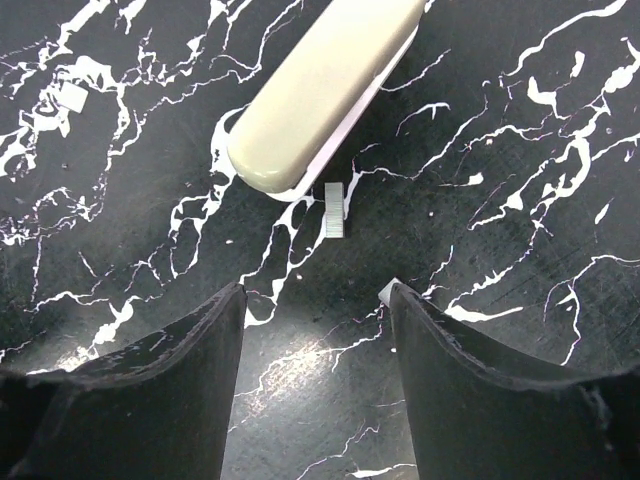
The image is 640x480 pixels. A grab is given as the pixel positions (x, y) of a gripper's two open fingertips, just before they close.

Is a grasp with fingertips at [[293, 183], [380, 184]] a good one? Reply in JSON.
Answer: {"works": false, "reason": "blocked"}

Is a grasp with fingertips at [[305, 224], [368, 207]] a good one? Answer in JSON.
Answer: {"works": true}

